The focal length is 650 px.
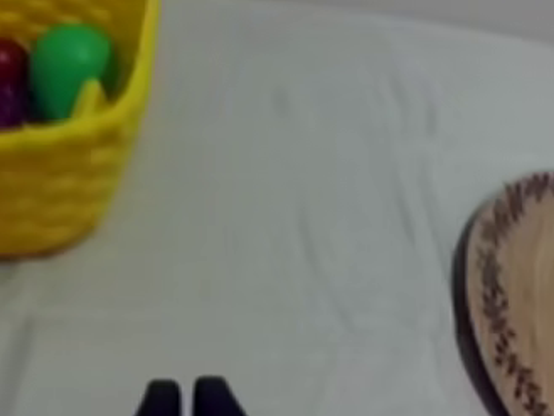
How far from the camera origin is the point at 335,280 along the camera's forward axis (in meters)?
0.40

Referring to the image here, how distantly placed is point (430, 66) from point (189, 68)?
219mm

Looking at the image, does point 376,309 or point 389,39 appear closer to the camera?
point 376,309

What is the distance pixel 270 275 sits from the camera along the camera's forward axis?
0.40m

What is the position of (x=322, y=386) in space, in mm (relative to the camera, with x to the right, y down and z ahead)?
(26, 97, 349)

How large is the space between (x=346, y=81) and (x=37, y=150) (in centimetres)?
31.3

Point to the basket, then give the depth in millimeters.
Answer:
(2, 181), 303 millimeters

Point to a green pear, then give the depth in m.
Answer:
(69, 68), 0.405 m

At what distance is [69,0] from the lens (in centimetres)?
43.8

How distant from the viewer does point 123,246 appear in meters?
0.40

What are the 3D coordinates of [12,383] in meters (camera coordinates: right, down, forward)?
(-0.141, 0.095, 0.322)

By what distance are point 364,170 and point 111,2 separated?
0.22m

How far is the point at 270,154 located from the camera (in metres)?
0.47

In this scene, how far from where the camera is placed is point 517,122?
54.0 centimetres

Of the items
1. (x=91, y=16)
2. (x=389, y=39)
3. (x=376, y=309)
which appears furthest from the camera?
(x=389, y=39)

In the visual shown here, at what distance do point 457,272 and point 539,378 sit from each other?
0.298ft

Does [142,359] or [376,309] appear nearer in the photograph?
[142,359]

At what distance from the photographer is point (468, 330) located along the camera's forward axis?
38.5cm

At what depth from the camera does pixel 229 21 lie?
59.1 centimetres
